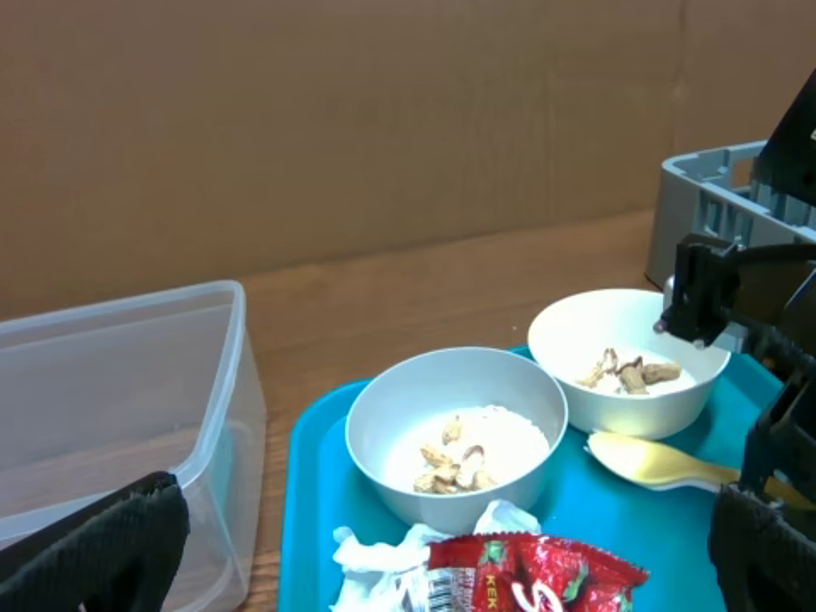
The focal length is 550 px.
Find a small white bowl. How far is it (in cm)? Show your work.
Position in the image: (597, 320)
Opposite edges: (552, 304), (690, 423)
Span in the image = sqrt((690 - 552)^2 + (423 - 304)^2) = 182 px
Real span ≈ 11.6 cm
Depth = focal length * real span / span in the image = 550 * 11.6 / 182 = 35.1 cm
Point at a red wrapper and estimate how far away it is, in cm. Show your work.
Position in the image: (507, 572)
Opposite edges: (427, 572), (645, 572)
Span in the image = 645 - 427 = 218 px
Real span ≈ 7.9 cm
Depth = focal length * real span / span in the image = 550 * 7.9 / 218 = 19.9 cm
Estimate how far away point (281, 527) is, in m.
0.310
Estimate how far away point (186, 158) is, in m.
0.548
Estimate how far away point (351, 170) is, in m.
0.577
